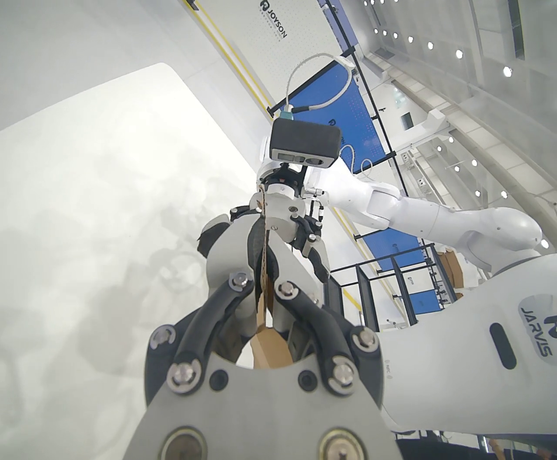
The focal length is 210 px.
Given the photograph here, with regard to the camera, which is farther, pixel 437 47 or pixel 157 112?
pixel 437 47

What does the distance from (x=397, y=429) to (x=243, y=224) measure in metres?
0.637

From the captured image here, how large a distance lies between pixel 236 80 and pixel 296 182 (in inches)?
105.73

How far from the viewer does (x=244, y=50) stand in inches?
92.02

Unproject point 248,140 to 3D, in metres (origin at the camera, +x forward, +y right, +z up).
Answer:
(2.050, -0.177, 0.914)

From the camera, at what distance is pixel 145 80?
40.8 centimetres

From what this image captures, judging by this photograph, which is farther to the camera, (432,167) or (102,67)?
(432,167)

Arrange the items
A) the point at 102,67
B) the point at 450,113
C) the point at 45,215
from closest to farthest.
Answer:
1. the point at 45,215
2. the point at 102,67
3. the point at 450,113

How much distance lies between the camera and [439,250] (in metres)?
1.796

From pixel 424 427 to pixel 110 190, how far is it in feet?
2.415

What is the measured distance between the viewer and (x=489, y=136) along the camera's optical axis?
3.616 m

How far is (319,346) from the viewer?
0.067 meters

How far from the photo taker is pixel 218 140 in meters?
0.561

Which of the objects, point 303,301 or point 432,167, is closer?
point 303,301

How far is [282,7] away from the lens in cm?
199.5

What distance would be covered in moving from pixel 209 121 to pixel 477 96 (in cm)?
579.8

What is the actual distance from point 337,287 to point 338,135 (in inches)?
94.07

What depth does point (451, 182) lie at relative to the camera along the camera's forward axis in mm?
4494

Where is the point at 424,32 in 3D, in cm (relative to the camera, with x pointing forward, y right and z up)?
(387.2, 329.1, 417.1)

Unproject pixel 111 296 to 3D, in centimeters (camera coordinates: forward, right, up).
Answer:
(25.1, -19.3, -7.9)

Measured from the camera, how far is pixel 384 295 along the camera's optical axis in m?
3.867

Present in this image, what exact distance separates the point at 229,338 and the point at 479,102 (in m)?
6.009

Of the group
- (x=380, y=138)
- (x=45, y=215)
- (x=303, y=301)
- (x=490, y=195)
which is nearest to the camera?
(x=303, y=301)
